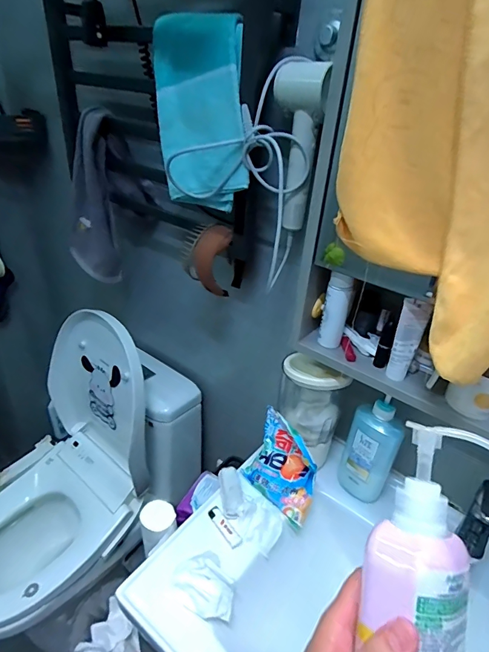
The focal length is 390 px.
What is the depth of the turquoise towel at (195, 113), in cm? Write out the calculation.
Opposite edges: (196, 13), (204, 206)
Real size ~ 32.4 cm
Size in pixels = sqrt((204 - 196)**2 + (206 - 13)**2) = 193 px
Depth = focal length * real size / size in pixels = 390 * 32.4 / 193 = 65.5 cm
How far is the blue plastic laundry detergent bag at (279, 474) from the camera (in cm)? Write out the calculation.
Opposite edges: (269, 407), (300, 527)
Real size ~ 23.4 cm
Size in pixels = sqrt((300 - 269)**2 + (527 - 407)**2) = 124 px
Depth = focal length * real size / size in pixels = 390 * 23.4 / 124 = 73.6 cm
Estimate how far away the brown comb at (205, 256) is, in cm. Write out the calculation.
Opposite edges: (220, 224), (214, 295)
Real size ~ 14.4 cm
Size in pixels = sqrt((220 - 214)**2 + (295 - 224)**2) = 71 px
Depth = focal length * real size / size in pixels = 390 * 14.4 / 71 = 79.1 cm
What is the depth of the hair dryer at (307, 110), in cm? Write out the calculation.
Opposite edges: (316, 61), (285, 230)
Real size ~ 27.3 cm
Size in pixels = sqrt((316 - 285)**2 + (230 - 61)**2) = 172 px
Depth = focal length * real size / size in pixels = 390 * 27.3 / 172 = 61.9 cm
